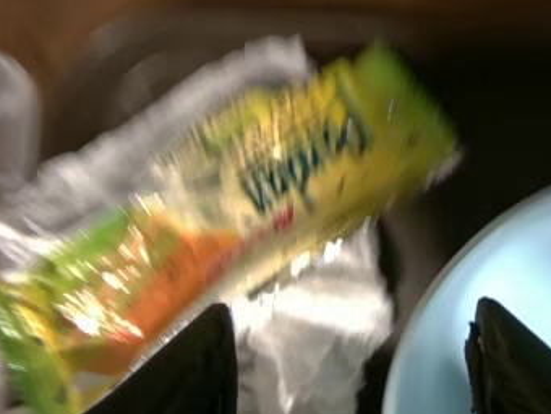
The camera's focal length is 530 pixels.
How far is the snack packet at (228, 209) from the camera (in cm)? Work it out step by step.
Physical size ≈ 13.2 cm
Edge pixels: (5, 358), (415, 85)
Size in pixels = √((415 − 5)² + (358 − 85)²) = 493 px
Distance = focal length × physical size / size in pixels = 530 × 13.2 / 493 = 14.2 cm
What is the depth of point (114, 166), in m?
0.174
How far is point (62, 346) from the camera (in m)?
0.134
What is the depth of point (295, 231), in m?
0.141
